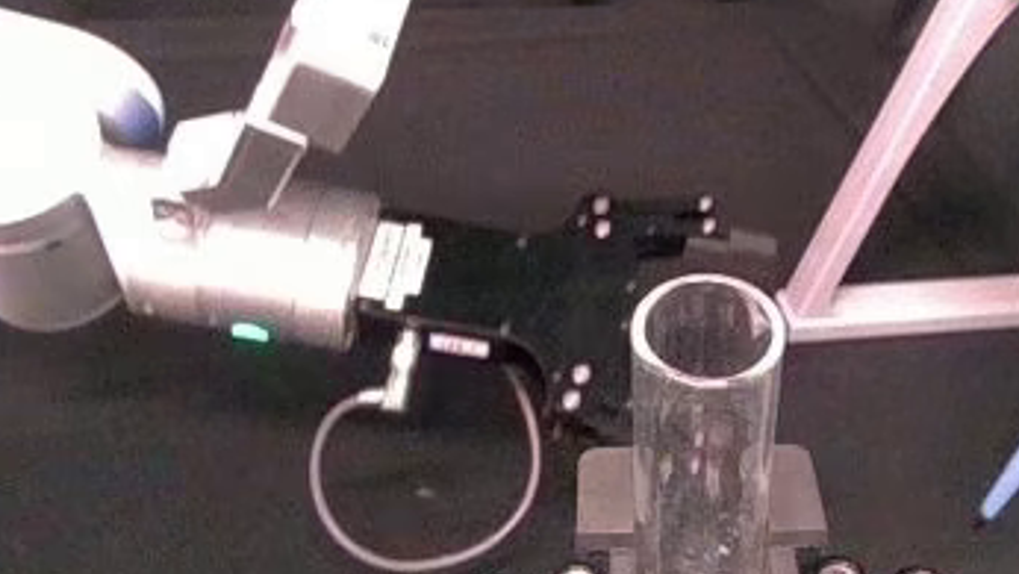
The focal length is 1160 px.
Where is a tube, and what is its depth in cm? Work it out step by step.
Position in the image: (705, 334)
Endpoints: (634, 497), (767, 497)
Apparent span = 767 − 634 = 133 px
Actual span ≈ 1.6 cm
Depth = focal length × actual span ÷ apparent span = 1160 × 1.6 ÷ 133 = 14.0 cm
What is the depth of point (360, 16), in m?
0.300
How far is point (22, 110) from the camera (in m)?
0.385
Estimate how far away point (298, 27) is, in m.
0.296
